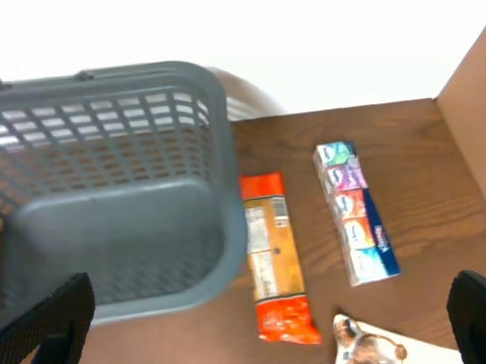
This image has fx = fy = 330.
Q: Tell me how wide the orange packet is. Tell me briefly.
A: 82 mm, roughly.
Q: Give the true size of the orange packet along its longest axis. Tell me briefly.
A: Maybe 292 mm.
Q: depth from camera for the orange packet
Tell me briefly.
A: I'd estimate 555 mm.
